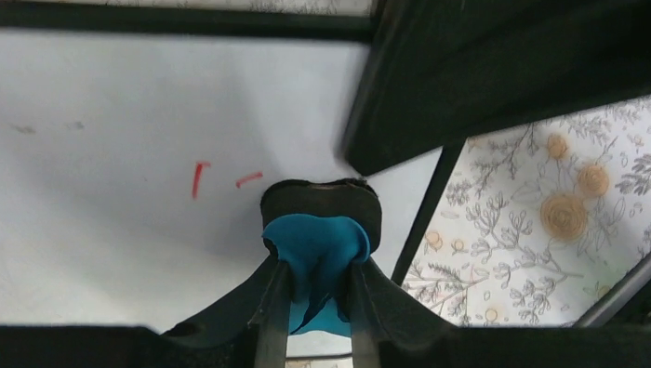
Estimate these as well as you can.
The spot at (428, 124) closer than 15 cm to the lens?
Yep
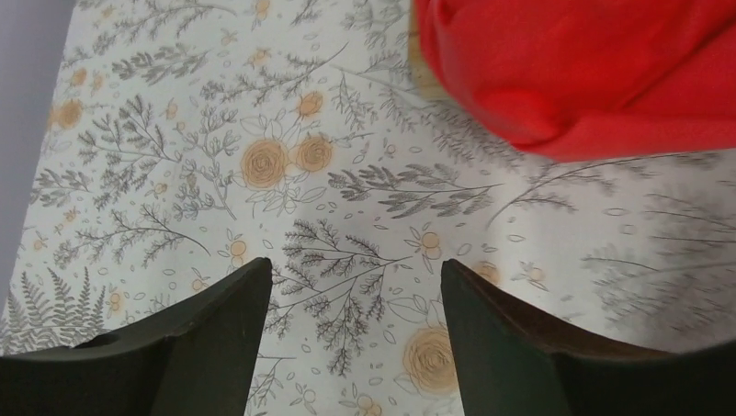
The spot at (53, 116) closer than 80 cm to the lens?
Yep
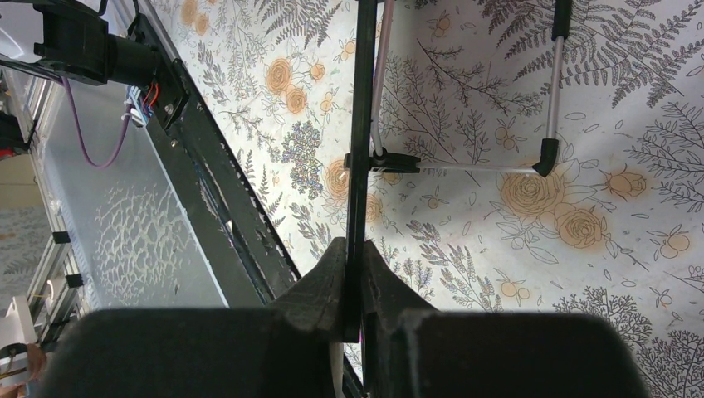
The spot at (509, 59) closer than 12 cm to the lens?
Nope
